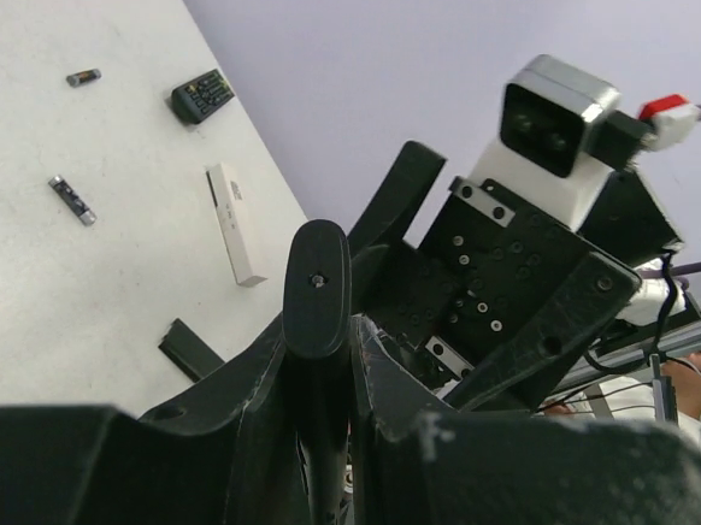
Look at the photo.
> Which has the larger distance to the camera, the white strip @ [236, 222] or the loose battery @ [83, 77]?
The white strip lies farther out.
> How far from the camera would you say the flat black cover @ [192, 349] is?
I'd say 405 mm.
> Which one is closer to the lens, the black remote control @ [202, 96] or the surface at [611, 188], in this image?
The surface at [611, 188] is nearer.
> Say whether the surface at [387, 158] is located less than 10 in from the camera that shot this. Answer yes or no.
No.
